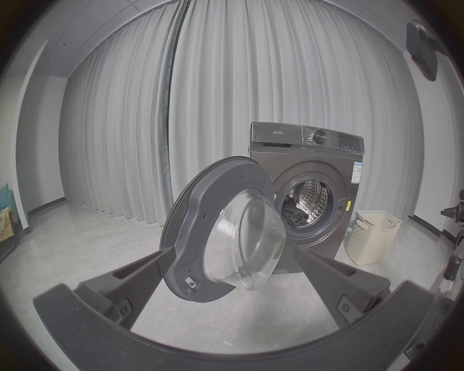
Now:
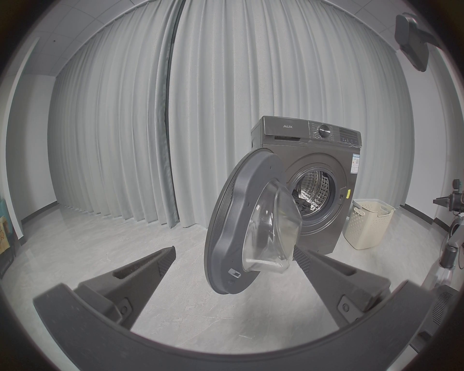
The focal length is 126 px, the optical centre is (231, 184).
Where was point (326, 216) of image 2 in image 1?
[322, 229]
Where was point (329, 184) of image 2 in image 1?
[327, 195]
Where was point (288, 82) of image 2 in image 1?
[289, 86]
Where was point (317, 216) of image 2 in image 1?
[313, 228]
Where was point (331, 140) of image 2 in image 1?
[328, 146]
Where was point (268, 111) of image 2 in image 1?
[267, 115]
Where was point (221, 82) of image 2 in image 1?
[219, 88]
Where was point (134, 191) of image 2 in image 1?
[135, 193]
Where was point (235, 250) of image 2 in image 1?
[191, 260]
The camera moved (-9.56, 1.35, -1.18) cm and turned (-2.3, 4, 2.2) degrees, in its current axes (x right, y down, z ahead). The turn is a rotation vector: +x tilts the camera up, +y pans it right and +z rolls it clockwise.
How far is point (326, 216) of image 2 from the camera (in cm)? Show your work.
Match in image 1: (322, 229)
Lens distortion: too large to triangulate
Depth by eye ≈ 60.5 cm
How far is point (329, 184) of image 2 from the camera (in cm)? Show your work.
Match in image 1: (327, 195)
Lens distortion: too large to triangulate
Depth by eye ≈ 60.8 cm
